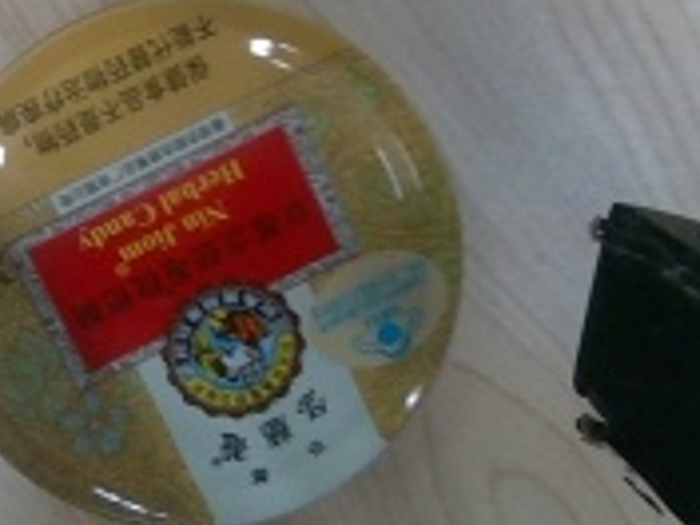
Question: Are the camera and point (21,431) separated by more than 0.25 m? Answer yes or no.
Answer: no

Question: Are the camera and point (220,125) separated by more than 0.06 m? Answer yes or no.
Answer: yes

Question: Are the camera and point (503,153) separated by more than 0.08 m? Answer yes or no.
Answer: yes

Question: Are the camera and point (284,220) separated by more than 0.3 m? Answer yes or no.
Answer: no

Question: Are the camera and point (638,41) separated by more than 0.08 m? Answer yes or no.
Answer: yes

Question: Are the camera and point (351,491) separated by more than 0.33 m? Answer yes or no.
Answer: no

